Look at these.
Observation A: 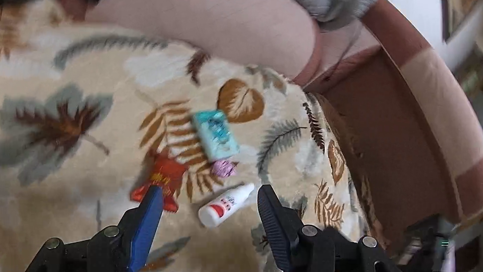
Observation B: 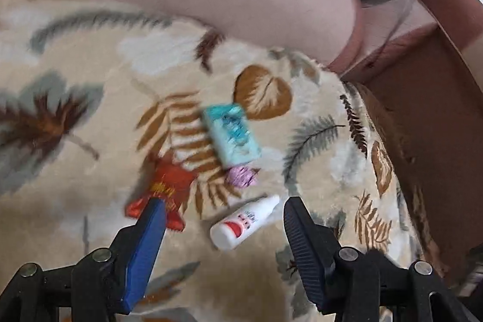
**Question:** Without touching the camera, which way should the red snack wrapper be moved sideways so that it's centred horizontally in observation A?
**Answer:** right

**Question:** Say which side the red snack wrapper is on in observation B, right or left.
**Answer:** left

